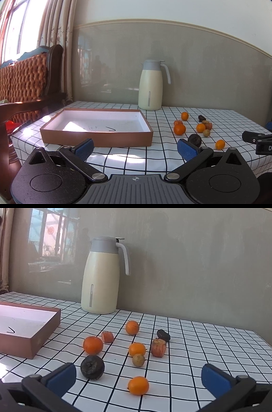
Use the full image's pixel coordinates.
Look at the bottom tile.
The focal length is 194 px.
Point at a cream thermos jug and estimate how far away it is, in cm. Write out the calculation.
Position in the image: (100, 278)
Opposite edges: (84, 271), (119, 278)
Size in the image = √((119 − 84)² + (278 − 271)²) = 36 px
True size ≈ 12.9 cm
Depth = focal length × true size / size in the image = 194 × 12.9 / 36 = 69.5 cm
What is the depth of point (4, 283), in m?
0.803
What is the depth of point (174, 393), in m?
0.309
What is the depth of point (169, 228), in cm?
69.2
